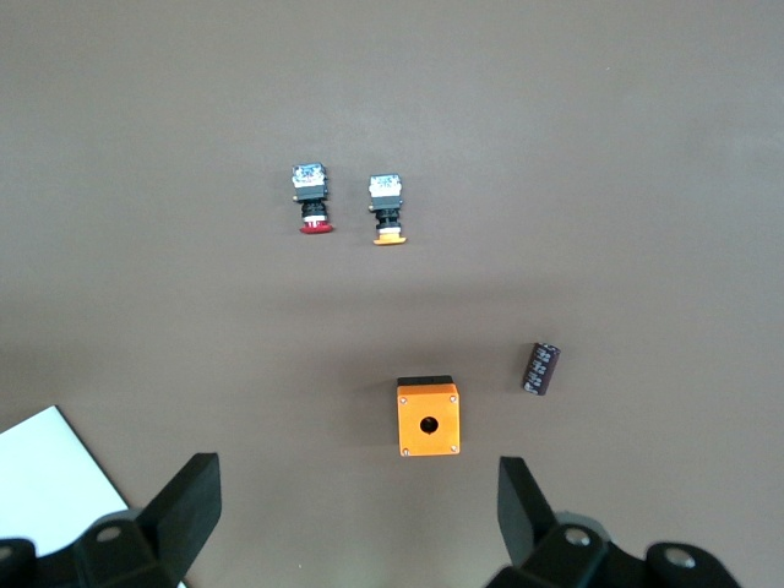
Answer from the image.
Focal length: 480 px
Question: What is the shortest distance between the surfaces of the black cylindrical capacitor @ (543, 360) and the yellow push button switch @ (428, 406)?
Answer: 0.09 metres.

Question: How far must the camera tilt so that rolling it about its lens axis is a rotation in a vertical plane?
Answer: 79°.

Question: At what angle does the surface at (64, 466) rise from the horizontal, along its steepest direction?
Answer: 87°.

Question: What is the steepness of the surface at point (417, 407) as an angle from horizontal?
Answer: 4°.

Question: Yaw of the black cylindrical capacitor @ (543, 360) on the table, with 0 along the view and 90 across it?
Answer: 16°.

